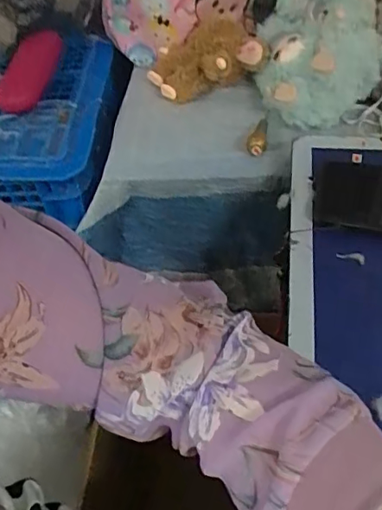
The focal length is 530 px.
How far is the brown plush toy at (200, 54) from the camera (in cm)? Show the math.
Edge pixels: (156, 87), (253, 34)
Actual size ≈ 12.7 cm
Apparent size = sqrt((253 - 156)^2 + (87 - 34)^2) = 111 px
Distance = focal length * actual size / apparent size = 530 * 12.7 / 111 = 60.6 cm
